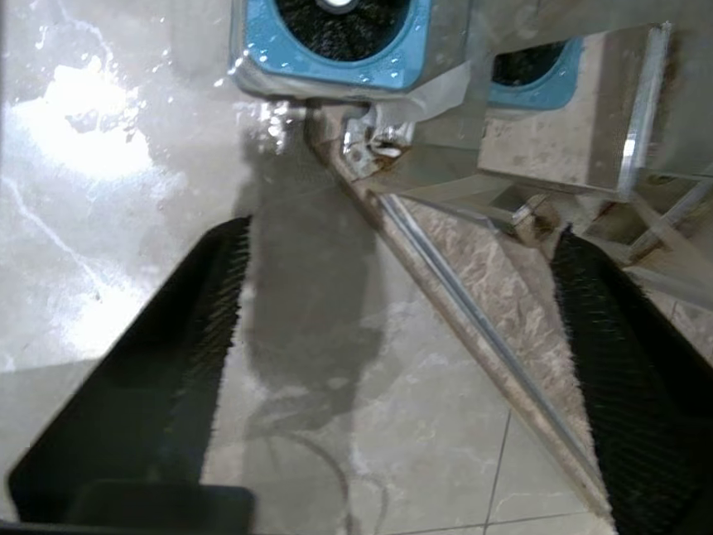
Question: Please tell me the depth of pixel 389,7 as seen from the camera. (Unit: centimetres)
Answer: Around 29.4 centimetres

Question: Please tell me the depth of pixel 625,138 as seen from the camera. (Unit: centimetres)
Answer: Around 19.3 centimetres

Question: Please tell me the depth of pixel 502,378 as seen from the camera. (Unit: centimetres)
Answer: Around 58.2 centimetres

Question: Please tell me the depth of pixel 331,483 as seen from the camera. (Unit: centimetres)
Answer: Around 56.4 centimetres

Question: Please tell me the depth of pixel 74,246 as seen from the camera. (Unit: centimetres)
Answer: Around 43.2 centimetres

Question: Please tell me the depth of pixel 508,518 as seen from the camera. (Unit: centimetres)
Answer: Around 64.5 centimetres

